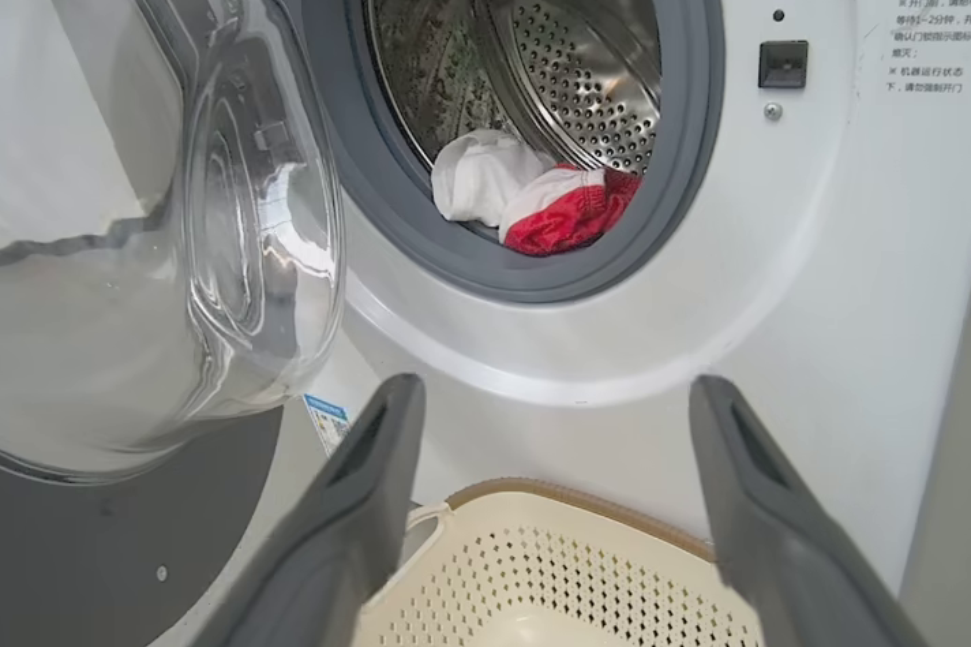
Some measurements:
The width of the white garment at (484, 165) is 0.095 metres.
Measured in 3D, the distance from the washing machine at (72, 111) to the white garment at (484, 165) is 0.330 metres.
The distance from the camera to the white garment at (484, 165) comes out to 0.562 metres.
